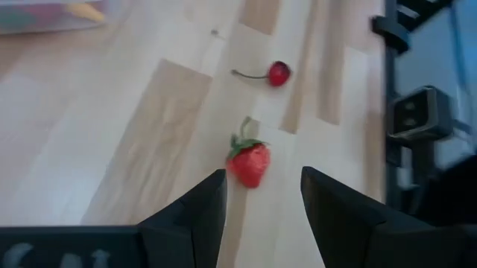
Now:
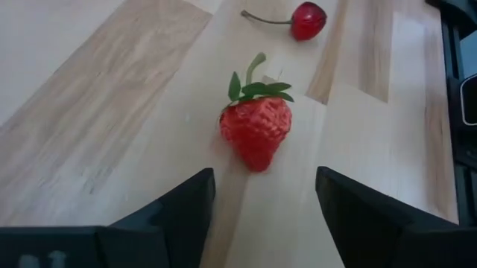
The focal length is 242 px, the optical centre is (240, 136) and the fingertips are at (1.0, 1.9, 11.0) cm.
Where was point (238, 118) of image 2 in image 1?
[238, 162]
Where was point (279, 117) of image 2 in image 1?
[262, 159]
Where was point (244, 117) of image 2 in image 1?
[242, 163]
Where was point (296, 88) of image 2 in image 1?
[272, 125]
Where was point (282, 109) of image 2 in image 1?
[263, 153]
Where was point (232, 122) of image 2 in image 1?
[235, 164]
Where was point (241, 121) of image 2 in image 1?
[240, 164]
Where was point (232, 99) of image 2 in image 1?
[233, 147]
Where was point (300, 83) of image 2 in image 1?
[276, 120]
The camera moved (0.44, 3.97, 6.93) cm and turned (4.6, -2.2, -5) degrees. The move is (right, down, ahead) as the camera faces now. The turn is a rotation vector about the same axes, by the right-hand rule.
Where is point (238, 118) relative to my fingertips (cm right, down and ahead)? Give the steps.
Same point in image 1: (238, 162)
Lens distortion: small
Without the rotation = (238, 162) rotated by (-4.6, 2.2, 5) degrees = (244, 182)
Parallax in y = 182 - 118 = 64 px
Pixels from centre = 182 - 136 = 46 px
Depth = (focal length * move down - pixels from centre * move ahead) / parallax = (242 * 3.97 - 46 * 6.93) / 64 = (960.74 - 318.78) / 64 = 641.96 / 64 = 10.0 cm
Right of the camera = (x - centre x) * depth / focal length = (238 - 240) * 10.0 / 242 = -0.1 cm
Down from the camera = (y - centre y) * depth / focal length = (118 - 136) * 10.0 / 242 = -0.7 cm
Offset = (right, down, depth) - fingertips = (-0.1, -0.7, 10.0) - (1.0, 1.9, 11.0) = (-1.1, -2.6, -1.0) cm
Between the fingers? no
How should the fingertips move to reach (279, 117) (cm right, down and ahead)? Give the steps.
Same point in image 1: (262, 159)
Lens distortion: small
Without the rotation = (262, 159) rotated by (-4.6, 2.2, 5) degrees = (269, 181)
Parallax in y = 181 - 117 = 64 px
Pixels from centre = 181 - 136 = 45 px
Depth = (focal length * move down - pixels from centre * move ahead) / parallax = (242 * 3.97 - 45 * 6.93) / 64 = (960.74 - 311.85) / 64 = 648.89 / 64 = 10.1 cm
Right of the camera = (x - centre x) * depth / focal length = (279 - 240) * 10.1 / 242 = 1.6 cm
Down from the camera = (y - centre y) * depth / focal length = (117 - 136) * 10.1 / 242 = -0.8 cm
Offset = (right, down, depth) - fingertips = (1.6, -0.8, 10.1) - (1.0, 1.9, 11.0) = (0.6, -2.7, -0.9) cm
Between the fingers? no
